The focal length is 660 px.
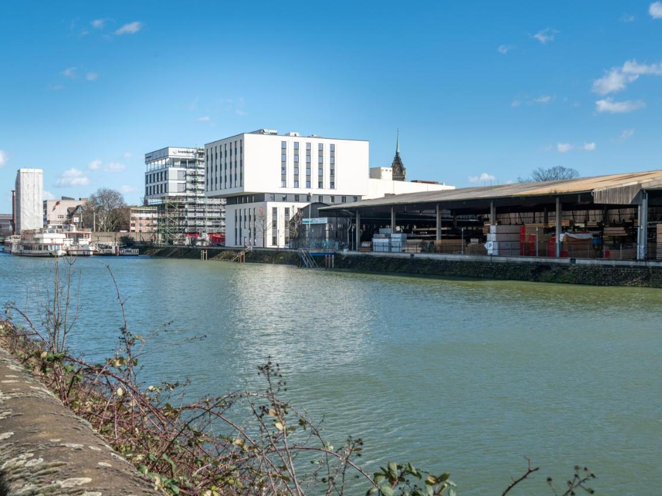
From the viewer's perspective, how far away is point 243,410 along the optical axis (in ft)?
40.6

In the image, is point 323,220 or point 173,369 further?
point 323,220

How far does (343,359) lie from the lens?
57.9 feet

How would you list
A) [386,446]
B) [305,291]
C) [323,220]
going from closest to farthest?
[386,446] → [305,291] → [323,220]

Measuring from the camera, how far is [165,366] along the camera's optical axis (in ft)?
53.3

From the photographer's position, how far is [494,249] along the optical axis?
49702 millimetres

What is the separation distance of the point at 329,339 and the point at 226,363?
4.86m

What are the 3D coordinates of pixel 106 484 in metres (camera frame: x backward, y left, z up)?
(-2.97, 1.01, -1.06)

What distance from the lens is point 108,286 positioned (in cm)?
4280

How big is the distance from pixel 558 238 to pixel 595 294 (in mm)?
11705

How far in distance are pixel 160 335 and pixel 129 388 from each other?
52.3 ft

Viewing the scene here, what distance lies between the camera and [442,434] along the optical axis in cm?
1118

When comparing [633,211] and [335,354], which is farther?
[633,211]

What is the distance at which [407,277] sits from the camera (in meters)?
50.6

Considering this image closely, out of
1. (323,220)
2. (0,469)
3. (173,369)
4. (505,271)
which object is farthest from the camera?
(323,220)

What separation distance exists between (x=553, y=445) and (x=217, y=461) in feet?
23.1

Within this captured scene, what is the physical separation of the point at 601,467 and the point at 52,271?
155ft

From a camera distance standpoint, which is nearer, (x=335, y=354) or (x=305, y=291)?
(x=335, y=354)

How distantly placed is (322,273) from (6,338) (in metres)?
48.0

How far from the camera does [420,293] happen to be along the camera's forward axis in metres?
37.5

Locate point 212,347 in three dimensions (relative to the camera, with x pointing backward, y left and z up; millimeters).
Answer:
(-19348, 3478, -2917)

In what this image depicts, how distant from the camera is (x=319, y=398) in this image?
531 inches

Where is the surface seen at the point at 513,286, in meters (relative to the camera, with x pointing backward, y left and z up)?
(-40.55, -11.23, -2.40)
